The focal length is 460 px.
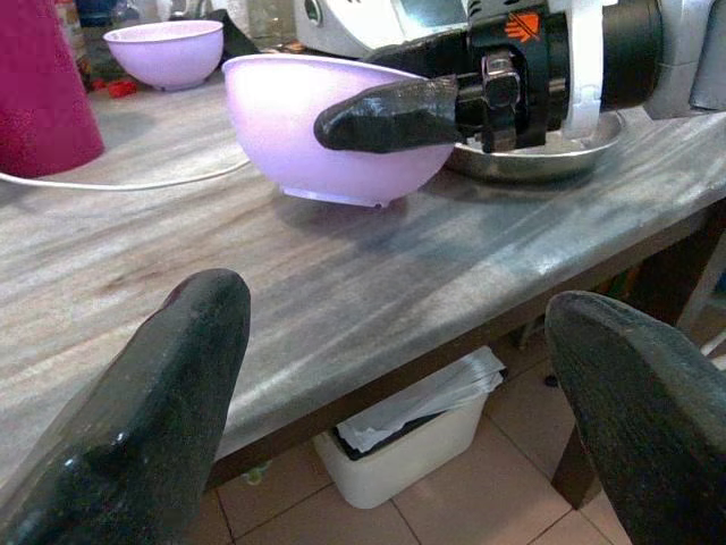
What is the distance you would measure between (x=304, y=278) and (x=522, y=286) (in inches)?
4.40

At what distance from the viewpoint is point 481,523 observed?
0.820 metres

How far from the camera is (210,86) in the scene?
567 mm

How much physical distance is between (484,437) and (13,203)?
0.882m

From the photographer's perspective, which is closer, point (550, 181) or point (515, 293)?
point (515, 293)

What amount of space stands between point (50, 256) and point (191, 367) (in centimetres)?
26.0

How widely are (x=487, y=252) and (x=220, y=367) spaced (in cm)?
19.4

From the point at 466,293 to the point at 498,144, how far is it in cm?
7.5

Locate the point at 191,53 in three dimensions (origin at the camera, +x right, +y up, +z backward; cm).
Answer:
(-20.5, 25.3, -53.7)

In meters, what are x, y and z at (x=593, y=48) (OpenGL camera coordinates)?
(0.082, 0.080, -0.165)

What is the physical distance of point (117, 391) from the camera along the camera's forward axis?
6.0 cm

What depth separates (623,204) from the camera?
0.935ft

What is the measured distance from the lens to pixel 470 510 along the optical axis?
2.745 ft

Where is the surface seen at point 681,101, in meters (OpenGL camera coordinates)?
(0.121, 0.064, -0.175)

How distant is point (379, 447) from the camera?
706 millimetres

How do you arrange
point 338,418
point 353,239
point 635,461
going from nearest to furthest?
point 635,461
point 338,418
point 353,239

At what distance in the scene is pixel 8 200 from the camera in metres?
0.334

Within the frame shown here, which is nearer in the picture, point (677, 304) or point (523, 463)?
point (677, 304)

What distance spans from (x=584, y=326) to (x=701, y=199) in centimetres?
28.1

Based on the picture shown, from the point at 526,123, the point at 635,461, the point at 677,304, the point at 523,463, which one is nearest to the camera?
the point at 635,461

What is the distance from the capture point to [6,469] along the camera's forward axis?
16.0 cm

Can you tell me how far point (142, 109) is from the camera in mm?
502

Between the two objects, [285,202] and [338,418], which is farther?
[285,202]
